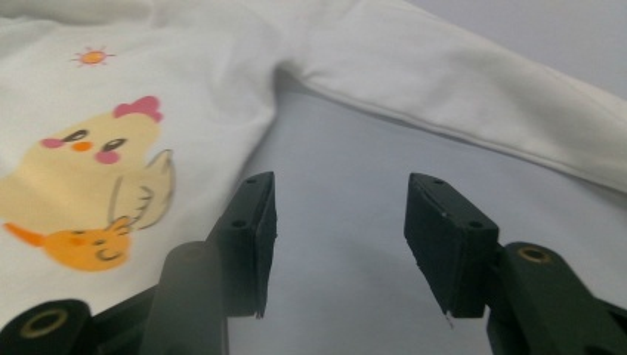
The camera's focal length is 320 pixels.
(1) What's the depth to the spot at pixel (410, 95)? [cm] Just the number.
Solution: 17.4
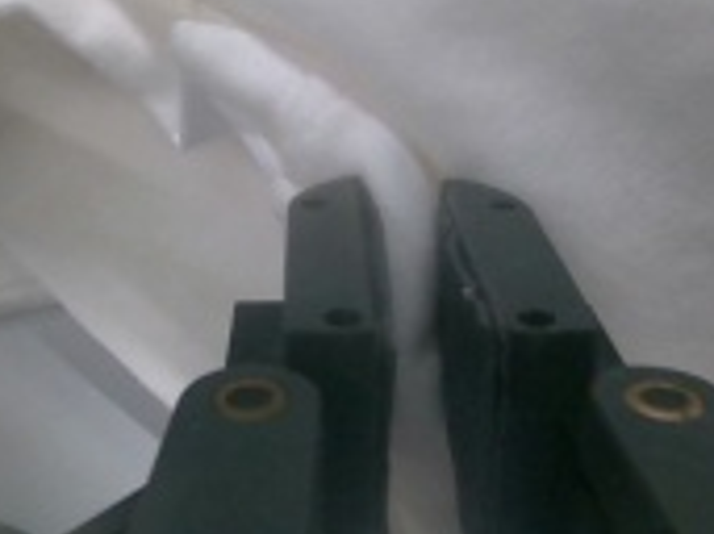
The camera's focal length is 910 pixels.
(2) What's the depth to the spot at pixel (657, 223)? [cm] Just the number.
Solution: 11.1
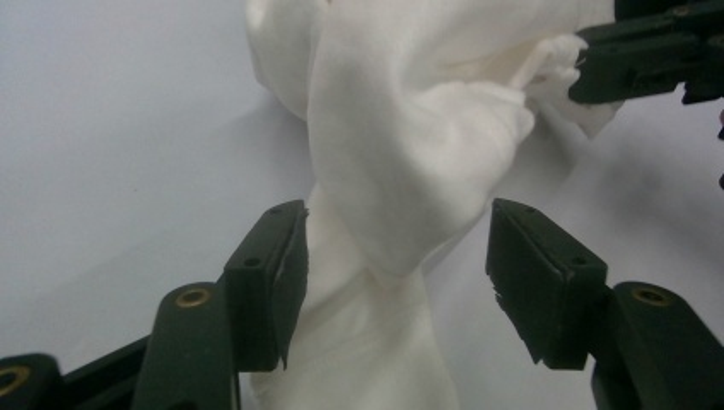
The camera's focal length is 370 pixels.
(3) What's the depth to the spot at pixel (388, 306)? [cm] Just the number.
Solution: 13.4
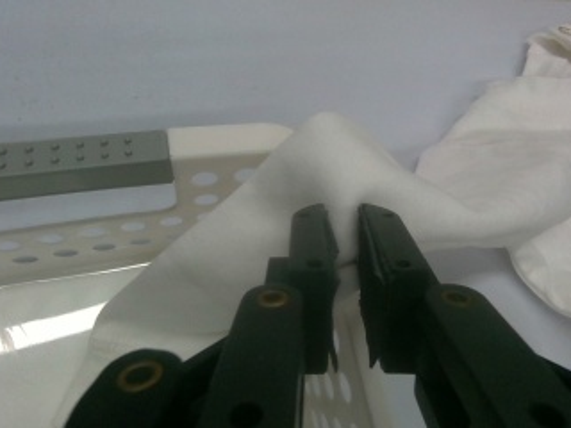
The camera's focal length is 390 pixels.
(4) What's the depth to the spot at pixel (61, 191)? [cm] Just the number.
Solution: 11.8
